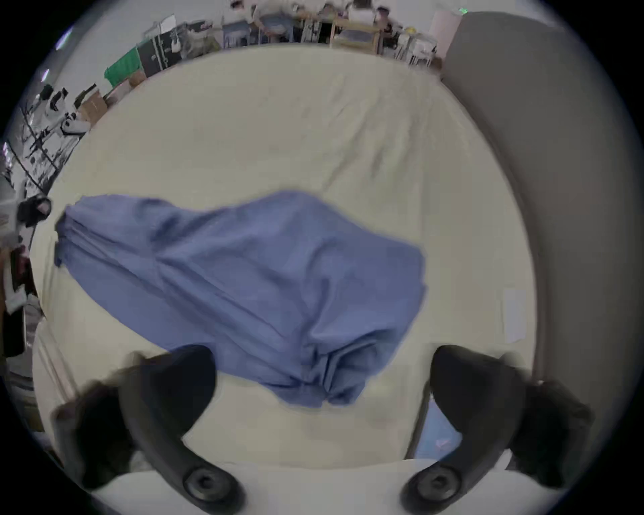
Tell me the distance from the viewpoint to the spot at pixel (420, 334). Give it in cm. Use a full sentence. The spot at pixel (420, 334) appears at a camera distance of 17.6 cm.
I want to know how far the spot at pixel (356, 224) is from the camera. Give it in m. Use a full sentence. Looking through the camera, the spot at pixel (356, 224) is about 0.213 m away.
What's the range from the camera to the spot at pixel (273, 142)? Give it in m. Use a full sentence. The z-distance from the camera to the spot at pixel (273, 142) is 0.238 m.
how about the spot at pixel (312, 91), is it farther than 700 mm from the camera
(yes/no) no
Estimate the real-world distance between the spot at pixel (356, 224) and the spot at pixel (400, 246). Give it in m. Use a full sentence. Measured point to point, the spot at pixel (356, 224) and the spot at pixel (400, 246) are 0.057 m apart.
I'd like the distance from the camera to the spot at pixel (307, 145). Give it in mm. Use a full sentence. From the lens, the spot at pixel (307, 145) is about 242 mm away.
